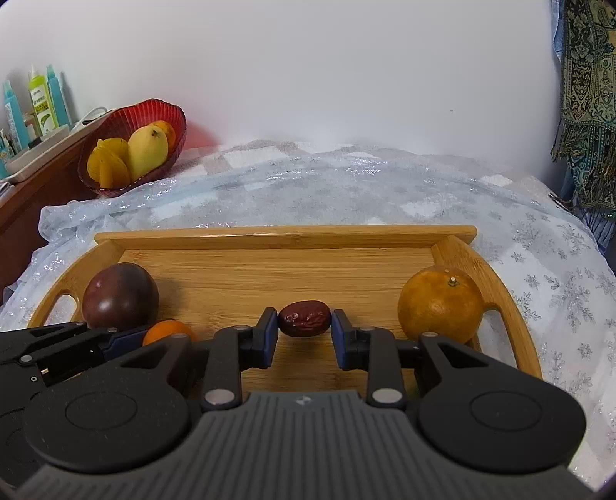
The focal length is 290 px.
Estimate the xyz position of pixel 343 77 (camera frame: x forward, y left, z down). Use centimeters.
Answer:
(43.1, -6.6, -29.0)

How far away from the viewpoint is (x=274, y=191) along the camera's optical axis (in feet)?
1.127

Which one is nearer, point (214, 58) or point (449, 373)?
point (449, 373)

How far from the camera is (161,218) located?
1.037ft

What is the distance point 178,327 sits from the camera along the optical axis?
154mm

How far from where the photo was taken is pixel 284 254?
0.780 feet

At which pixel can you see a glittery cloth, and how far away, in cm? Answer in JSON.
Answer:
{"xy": [347, 185], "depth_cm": 34.3}

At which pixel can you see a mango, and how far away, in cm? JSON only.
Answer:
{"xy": [148, 151], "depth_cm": 37.2}

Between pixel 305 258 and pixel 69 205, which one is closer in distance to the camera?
pixel 305 258

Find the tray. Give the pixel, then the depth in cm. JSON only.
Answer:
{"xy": [285, 234], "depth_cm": 23.5}

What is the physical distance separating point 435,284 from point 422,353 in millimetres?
73

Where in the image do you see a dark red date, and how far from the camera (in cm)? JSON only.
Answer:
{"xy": [304, 318], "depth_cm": 13.6}

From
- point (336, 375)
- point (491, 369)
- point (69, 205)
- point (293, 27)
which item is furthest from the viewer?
point (293, 27)

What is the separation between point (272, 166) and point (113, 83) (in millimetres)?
484

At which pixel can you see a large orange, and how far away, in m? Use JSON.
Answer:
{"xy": [441, 304], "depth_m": 0.141}

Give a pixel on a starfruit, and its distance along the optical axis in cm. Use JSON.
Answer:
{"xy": [110, 166], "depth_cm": 35.0}

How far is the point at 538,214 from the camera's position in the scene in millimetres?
286

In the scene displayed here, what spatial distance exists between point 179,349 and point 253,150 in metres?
0.449

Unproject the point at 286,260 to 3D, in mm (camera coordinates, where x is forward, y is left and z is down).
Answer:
(232, 15, 13)

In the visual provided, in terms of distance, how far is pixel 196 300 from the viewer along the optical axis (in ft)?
0.686

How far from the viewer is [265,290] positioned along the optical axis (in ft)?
0.694

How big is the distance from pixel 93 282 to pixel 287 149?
0.390 m

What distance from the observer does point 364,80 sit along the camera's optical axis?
1.404 ft
